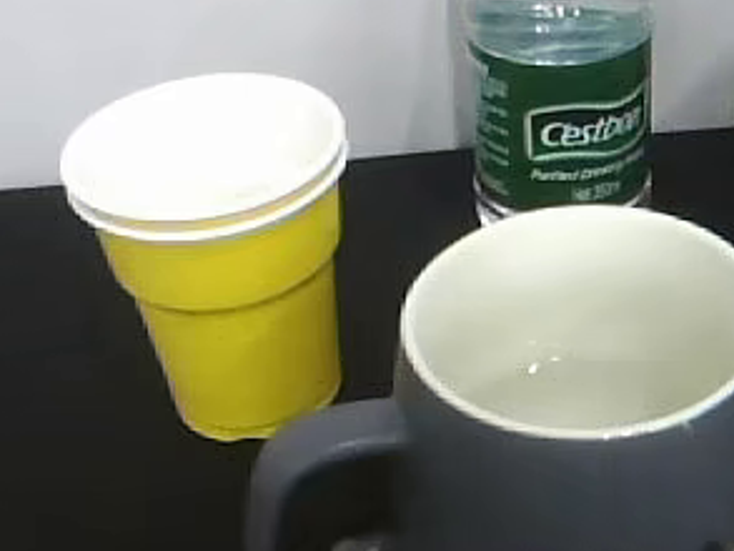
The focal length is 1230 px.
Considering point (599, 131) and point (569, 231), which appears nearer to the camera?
point (569, 231)

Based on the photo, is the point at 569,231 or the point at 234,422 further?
the point at 234,422

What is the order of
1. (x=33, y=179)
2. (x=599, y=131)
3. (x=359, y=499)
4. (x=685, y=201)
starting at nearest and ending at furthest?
1. (x=359, y=499)
2. (x=599, y=131)
3. (x=685, y=201)
4. (x=33, y=179)

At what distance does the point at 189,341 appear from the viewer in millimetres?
323

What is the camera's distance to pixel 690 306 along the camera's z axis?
26.7 cm

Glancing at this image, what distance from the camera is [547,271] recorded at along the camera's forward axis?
0.28 meters

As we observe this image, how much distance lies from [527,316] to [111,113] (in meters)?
0.13

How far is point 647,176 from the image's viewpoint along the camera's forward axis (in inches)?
15.47

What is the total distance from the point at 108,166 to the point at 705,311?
0.516ft

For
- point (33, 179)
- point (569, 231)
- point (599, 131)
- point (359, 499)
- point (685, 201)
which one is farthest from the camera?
point (33, 179)

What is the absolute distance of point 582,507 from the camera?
226 mm

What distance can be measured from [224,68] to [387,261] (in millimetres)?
95

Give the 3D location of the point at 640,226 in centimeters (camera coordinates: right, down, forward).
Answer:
(6.2, -1.1, 27.7)

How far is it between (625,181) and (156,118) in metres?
0.14

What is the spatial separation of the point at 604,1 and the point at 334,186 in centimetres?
10.1

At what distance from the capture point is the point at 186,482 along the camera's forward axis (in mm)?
334

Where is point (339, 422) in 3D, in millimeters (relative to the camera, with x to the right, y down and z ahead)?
(-5, 30, 252)

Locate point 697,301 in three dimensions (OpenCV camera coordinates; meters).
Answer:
(0.073, 0.006, 0.265)

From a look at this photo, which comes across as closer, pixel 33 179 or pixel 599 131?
pixel 599 131

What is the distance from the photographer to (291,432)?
0.25 m

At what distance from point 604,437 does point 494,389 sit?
6.7 cm

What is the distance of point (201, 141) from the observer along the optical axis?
34.2 centimetres

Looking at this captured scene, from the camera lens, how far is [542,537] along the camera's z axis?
0.759ft
